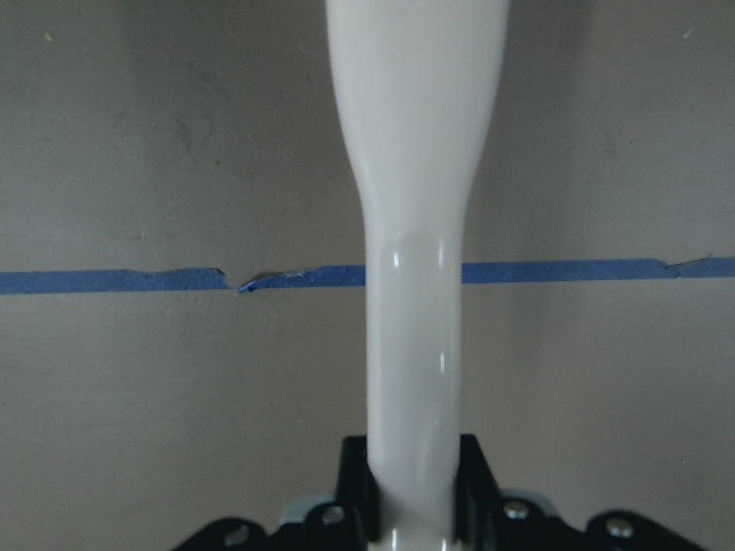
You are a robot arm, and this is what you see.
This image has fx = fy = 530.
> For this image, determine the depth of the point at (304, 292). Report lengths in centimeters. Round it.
23 centimeters
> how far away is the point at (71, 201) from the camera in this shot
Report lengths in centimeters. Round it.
20 centimeters
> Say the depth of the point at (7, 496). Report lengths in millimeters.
263 millimeters
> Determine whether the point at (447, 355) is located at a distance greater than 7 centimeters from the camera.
Yes
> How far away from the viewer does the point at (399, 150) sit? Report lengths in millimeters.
121 millimeters
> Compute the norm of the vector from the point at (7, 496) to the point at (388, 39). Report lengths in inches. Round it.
11 inches
